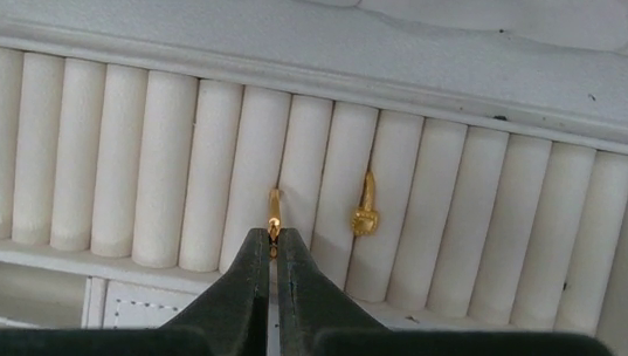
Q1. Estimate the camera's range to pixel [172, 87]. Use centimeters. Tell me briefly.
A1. That's 14.8 cm.

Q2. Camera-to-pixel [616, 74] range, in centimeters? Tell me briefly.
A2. 14.1 cm or so.

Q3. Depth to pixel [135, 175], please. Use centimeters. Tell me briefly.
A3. I'd say 15.2 cm.

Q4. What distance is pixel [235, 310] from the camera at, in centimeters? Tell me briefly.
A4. 8.4 cm.

